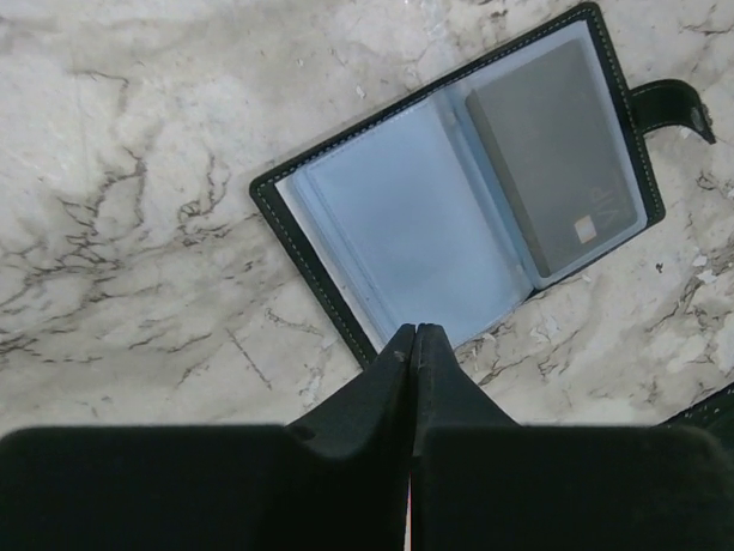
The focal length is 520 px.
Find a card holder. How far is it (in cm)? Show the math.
Pixel: (465, 198)
Endpoints: (311, 287), (683, 83)
Span in pixels = √((683 − 311)² + (287 − 83)²) = 424 px
Real span ≈ 17.3 cm
Distance = focal length × real span / span in pixels = 520 × 17.3 / 424 = 21.2 cm
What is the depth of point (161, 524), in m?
0.030
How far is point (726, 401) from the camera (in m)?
0.302
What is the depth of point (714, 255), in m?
0.269
